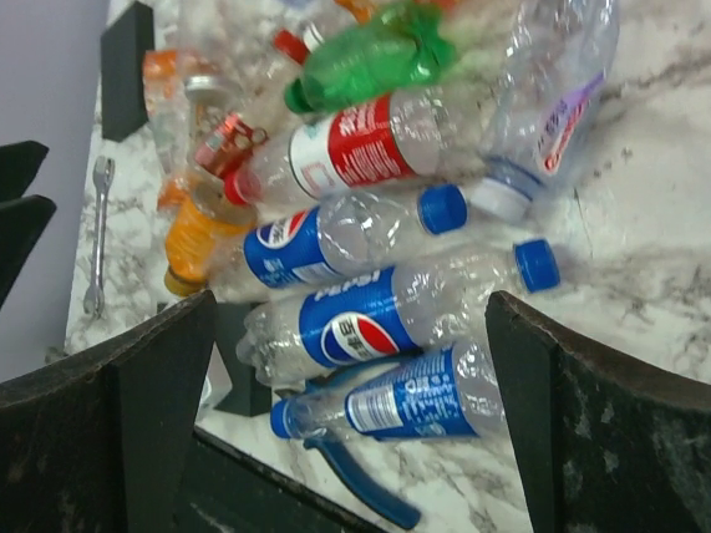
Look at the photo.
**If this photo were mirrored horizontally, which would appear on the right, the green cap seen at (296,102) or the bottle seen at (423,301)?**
the green cap

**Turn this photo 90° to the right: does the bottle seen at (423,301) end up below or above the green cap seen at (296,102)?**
below

